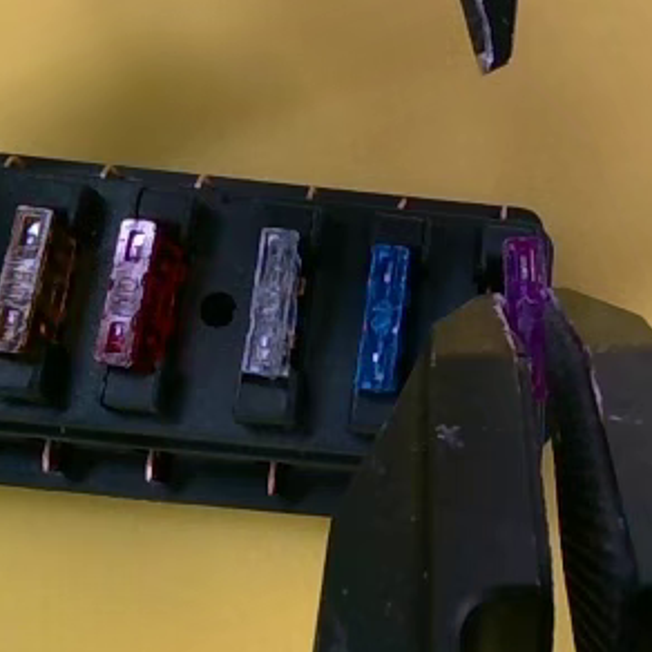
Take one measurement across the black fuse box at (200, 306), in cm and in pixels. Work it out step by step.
True size ≈ 5.0 cm
Endpoints: (181, 500), (213, 178)
Apparent size = √((213 − 181)² + (500 − 178)²) = 324 px
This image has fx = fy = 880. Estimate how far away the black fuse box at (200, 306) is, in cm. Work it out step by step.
Distance from the camera = focal length × true size / apparent size = 880 × 5.0 / 324 = 13.6 cm
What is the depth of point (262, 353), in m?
0.122
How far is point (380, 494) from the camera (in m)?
0.066
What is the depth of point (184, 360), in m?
0.128
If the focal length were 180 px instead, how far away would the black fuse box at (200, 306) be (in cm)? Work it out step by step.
Distance from the camera = focal length × true size / apparent size = 180 × 5.0 / 324 = 2.8 cm
